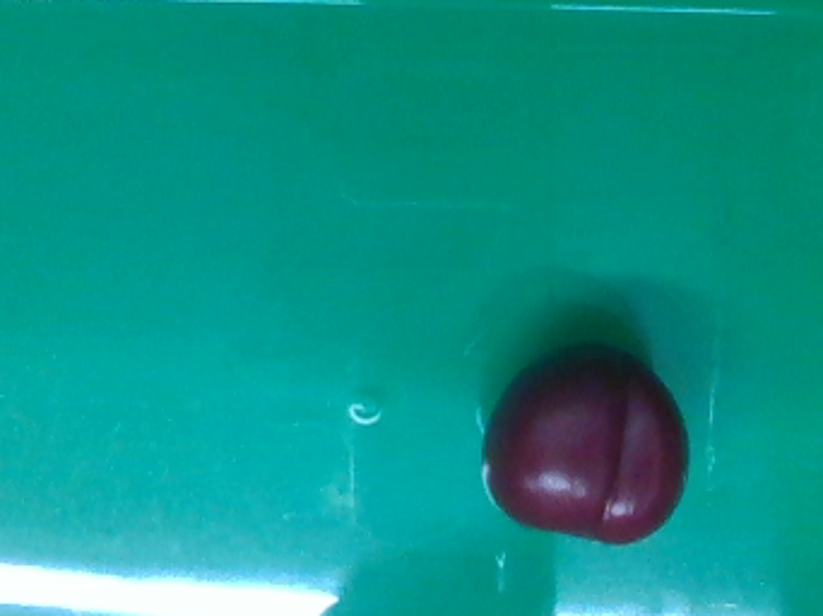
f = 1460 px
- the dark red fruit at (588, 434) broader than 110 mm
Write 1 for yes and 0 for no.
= 0
